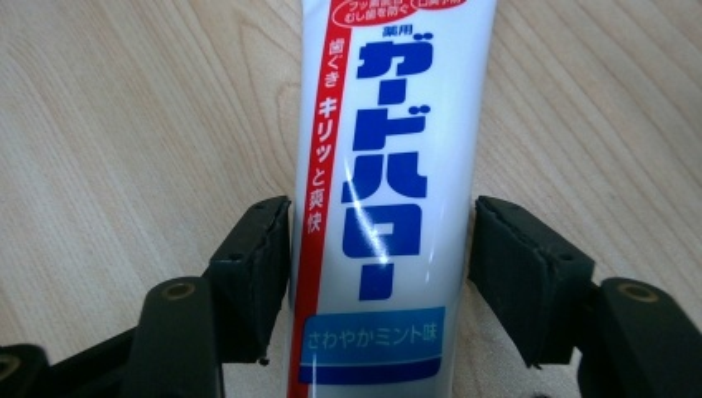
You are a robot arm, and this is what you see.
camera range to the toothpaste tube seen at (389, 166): 8.6 cm
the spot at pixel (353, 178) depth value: 7.9 cm
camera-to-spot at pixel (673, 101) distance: 10.9 cm
